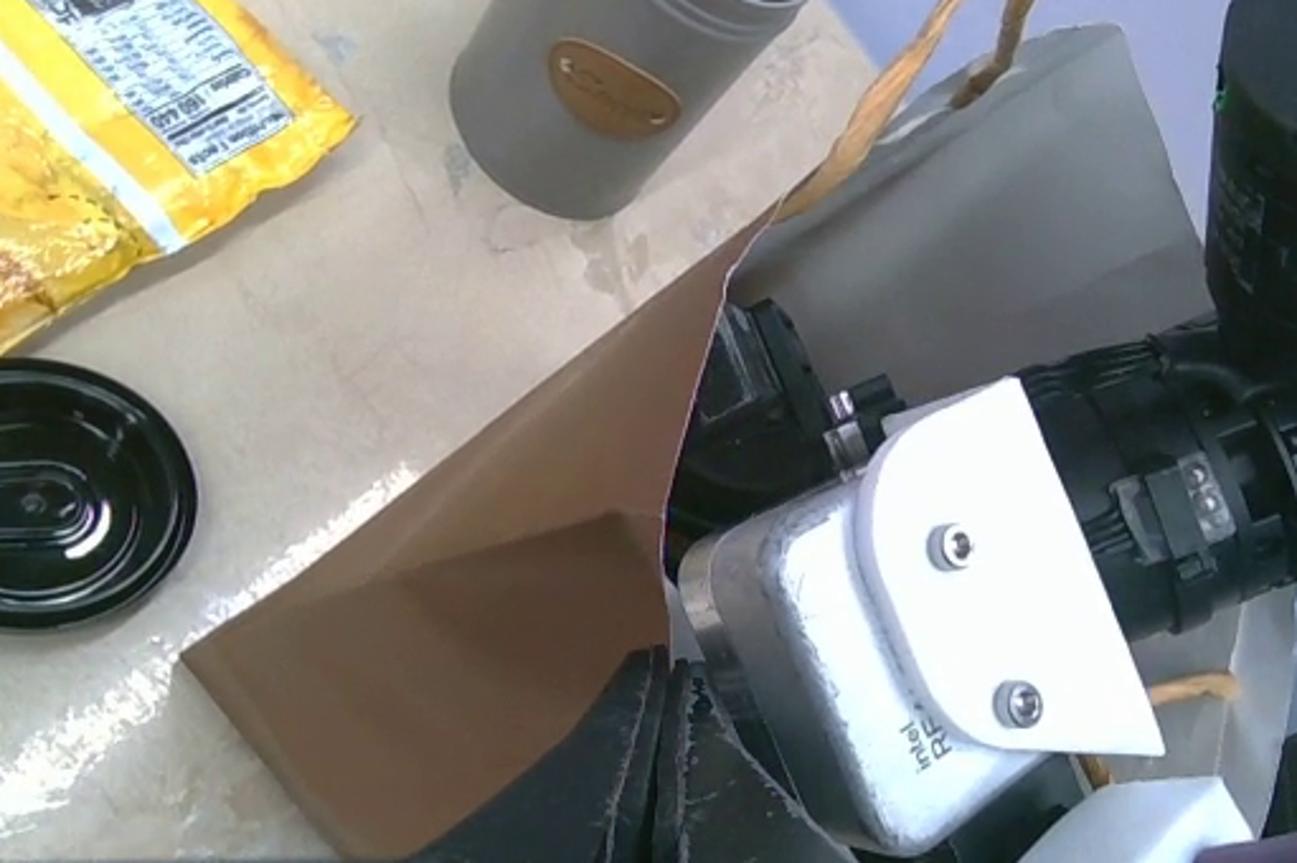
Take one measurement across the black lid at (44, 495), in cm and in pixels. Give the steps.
Physical size ≈ 8.6 cm
Endpoints: (44, 361), (44, 628)
Size in pixels = 628 - 361 = 267 px
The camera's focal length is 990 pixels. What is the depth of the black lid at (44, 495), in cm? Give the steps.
Depth = focal length × physical size / size in pixels = 990 × 8.6 / 267 = 31.9 cm
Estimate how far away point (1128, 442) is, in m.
0.177
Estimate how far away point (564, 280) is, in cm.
47.2
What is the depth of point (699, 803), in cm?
8.8
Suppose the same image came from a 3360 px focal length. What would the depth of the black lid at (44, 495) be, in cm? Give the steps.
Depth = focal length × physical size / size in pixels = 3360 × 8.6 / 267 = 108.2 cm
